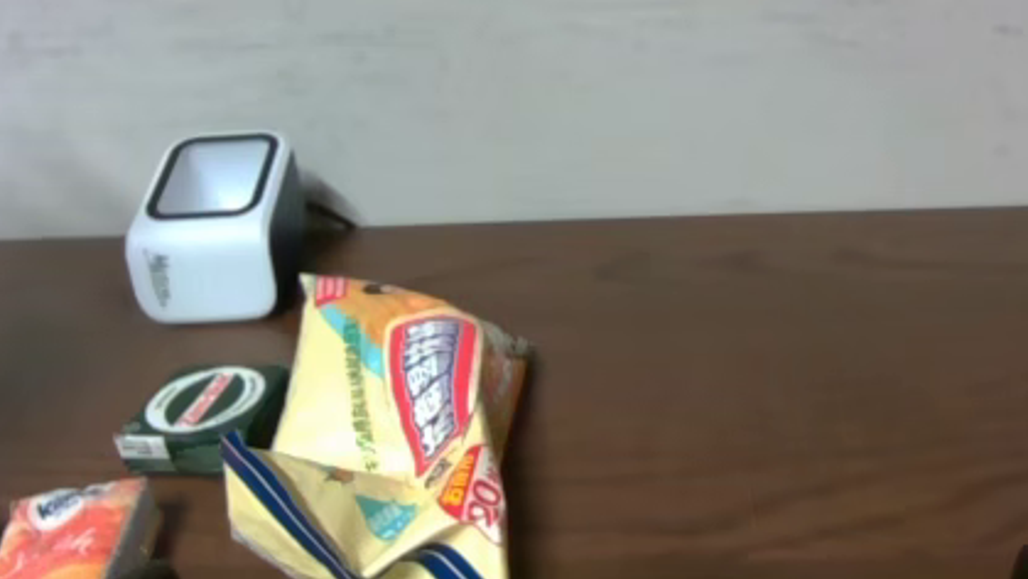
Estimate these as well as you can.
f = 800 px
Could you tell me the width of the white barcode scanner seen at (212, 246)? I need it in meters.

About 0.103 m.

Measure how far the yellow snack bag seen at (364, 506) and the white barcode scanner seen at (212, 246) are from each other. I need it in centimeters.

Around 26.2 cm, point to point.

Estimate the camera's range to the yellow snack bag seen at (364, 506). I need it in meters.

I'd say 0.284 m.

